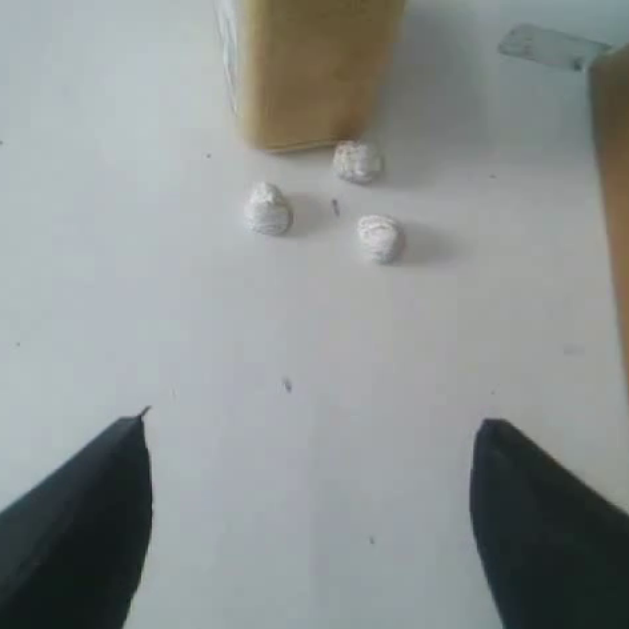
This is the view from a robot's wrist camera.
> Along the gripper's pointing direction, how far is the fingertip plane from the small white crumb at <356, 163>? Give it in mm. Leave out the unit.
159
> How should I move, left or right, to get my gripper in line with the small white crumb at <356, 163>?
right
